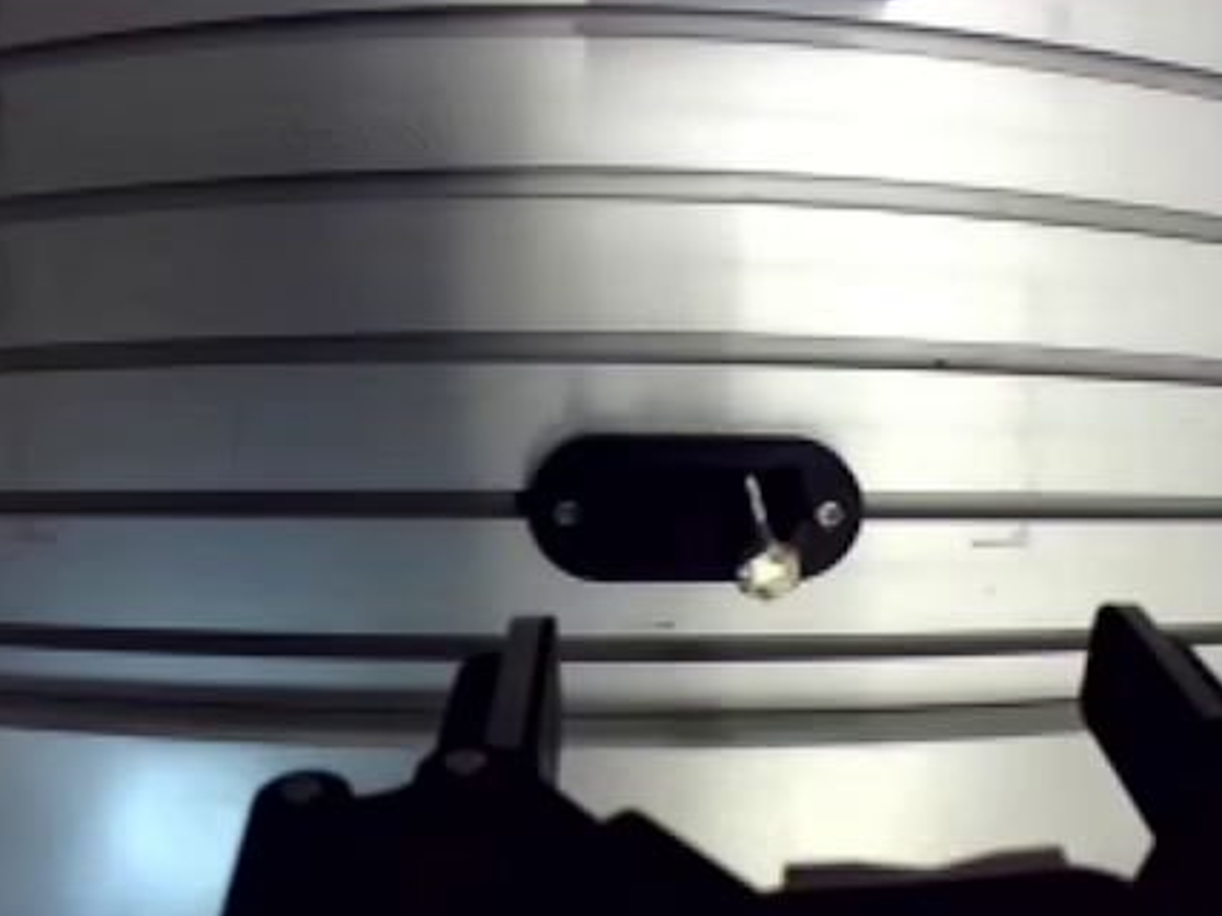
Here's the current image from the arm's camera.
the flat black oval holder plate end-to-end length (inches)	4.2
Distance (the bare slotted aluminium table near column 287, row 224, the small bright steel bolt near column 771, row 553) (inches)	6.9
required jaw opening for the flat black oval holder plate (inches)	1.8
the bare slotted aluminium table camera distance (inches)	12.4
